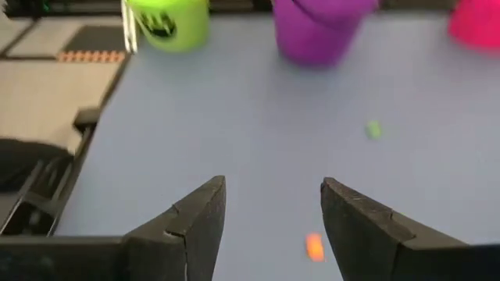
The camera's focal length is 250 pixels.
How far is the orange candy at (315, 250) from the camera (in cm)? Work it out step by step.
Physical span ≈ 2.4 cm
Opposite edges: (312, 234), (317, 261)
Span in the image = √((317 − 312)² + (261 − 234)²) = 27 px
Depth = focal length × physical span / span in the image = 250 × 2.4 / 27 = 22.2 cm
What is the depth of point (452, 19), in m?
0.442
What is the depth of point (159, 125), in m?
0.324
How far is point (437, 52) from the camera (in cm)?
41.3
